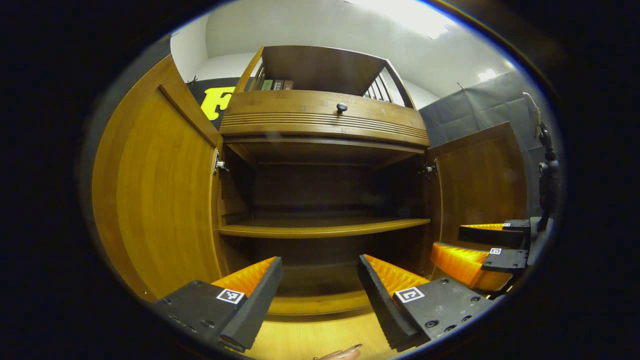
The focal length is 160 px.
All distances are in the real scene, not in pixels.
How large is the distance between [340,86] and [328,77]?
0.108m

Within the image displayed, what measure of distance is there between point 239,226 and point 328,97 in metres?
0.436

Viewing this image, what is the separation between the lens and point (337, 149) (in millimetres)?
416

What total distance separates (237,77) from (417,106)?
2.165m

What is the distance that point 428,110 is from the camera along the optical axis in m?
1.093

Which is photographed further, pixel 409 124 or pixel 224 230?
pixel 409 124

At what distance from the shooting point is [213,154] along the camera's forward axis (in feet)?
0.878

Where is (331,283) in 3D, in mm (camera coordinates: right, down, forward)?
(54, 457, 518)

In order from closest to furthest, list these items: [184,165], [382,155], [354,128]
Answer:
[184,165], [354,128], [382,155]

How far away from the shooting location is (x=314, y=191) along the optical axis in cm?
68.0

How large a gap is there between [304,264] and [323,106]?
72.9 cm

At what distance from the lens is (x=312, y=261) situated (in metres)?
0.671

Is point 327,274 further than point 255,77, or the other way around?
point 327,274

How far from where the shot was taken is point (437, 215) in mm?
342

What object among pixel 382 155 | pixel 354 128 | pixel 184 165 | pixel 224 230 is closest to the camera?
pixel 184 165

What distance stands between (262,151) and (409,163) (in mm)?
479

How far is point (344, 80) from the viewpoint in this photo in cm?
69.6

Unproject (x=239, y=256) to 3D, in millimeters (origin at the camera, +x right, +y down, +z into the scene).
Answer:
(-236, 253, 388)

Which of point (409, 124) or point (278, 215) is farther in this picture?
point (278, 215)

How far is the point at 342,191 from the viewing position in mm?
692

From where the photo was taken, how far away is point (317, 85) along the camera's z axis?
29.17 inches

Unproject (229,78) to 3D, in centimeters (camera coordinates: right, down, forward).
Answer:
(-62.2, -82.1, 76.1)

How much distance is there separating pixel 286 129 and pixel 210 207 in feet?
0.794
